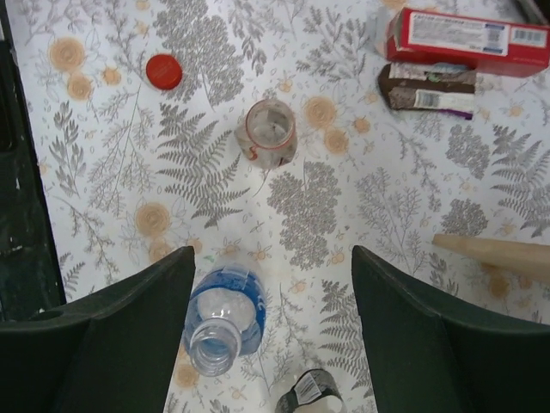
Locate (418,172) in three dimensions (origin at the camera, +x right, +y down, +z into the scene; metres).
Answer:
(0.181, -0.048, 0.424)

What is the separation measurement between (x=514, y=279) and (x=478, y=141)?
18.5 cm

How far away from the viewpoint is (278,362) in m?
0.407

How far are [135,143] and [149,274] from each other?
0.328m

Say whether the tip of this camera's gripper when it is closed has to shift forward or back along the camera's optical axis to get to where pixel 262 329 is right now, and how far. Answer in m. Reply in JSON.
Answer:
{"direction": "forward", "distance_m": 0.100}

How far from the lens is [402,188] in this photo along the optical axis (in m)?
0.422

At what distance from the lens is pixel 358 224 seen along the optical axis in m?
0.417

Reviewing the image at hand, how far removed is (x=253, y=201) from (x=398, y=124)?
20.7 centimetres

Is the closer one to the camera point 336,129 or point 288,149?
point 288,149

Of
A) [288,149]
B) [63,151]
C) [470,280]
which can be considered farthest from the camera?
[470,280]

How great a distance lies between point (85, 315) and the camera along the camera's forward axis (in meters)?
0.074

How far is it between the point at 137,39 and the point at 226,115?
13.8 centimetres

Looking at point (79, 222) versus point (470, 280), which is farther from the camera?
point (470, 280)

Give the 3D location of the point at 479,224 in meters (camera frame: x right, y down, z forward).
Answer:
(0.262, 0.018, 0.431)

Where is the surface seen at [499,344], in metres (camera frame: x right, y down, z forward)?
(0.034, 0.021, 0.051)

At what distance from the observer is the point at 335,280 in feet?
1.357

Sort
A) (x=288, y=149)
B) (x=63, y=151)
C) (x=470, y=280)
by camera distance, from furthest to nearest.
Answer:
(x=470, y=280) → (x=63, y=151) → (x=288, y=149)

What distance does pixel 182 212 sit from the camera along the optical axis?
0.399m

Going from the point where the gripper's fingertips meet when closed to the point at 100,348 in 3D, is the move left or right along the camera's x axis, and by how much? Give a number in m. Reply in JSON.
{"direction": "left", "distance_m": 0.035}

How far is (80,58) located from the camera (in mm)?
390

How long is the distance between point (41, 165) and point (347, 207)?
1.190ft

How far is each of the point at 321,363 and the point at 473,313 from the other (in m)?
0.372

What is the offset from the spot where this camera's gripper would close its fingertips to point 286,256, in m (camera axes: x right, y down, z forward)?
(0.015, 0.037, 0.260)

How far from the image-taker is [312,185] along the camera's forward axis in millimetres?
412

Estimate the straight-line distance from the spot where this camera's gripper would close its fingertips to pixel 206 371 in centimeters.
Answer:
10.0

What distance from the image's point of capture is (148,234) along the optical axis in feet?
1.295
